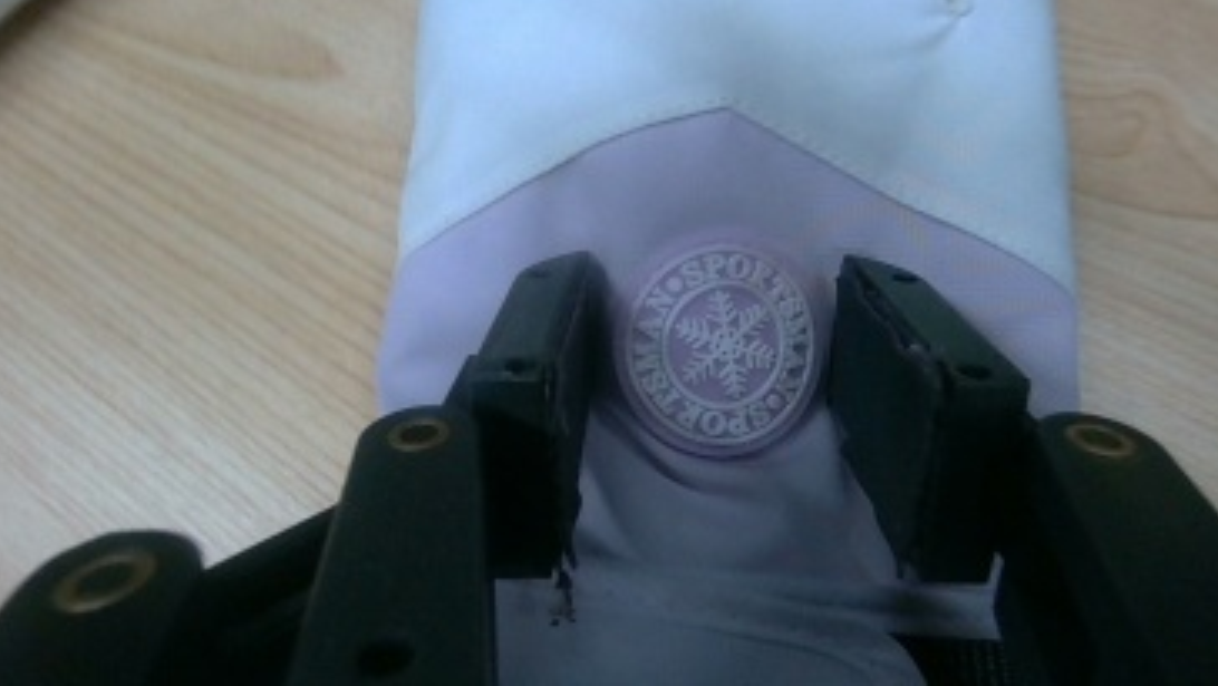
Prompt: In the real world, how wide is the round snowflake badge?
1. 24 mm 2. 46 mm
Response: 1.

